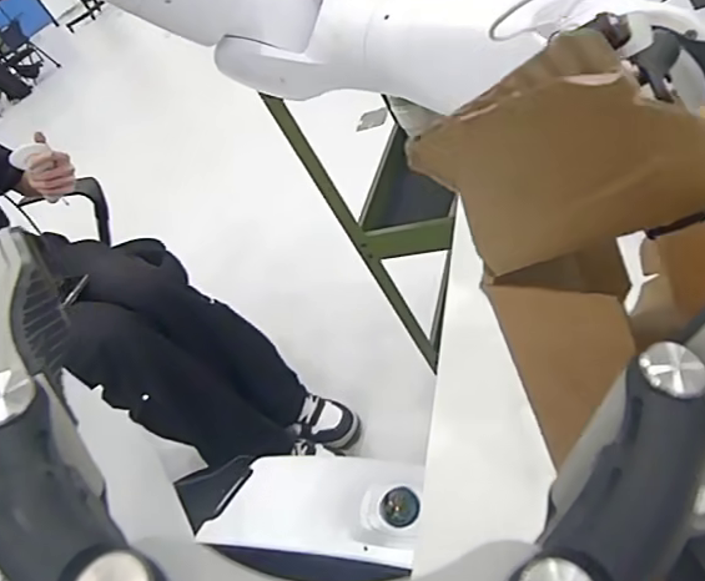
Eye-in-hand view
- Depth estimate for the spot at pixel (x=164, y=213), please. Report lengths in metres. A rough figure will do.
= 2.3
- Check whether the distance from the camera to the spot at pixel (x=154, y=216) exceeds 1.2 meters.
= Yes
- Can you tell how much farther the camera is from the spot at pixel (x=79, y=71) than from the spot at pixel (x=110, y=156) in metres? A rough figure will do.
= 1.2
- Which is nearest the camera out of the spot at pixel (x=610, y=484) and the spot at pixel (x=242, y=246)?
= spot at pixel (x=610, y=484)
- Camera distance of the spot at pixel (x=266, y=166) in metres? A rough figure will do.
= 2.1
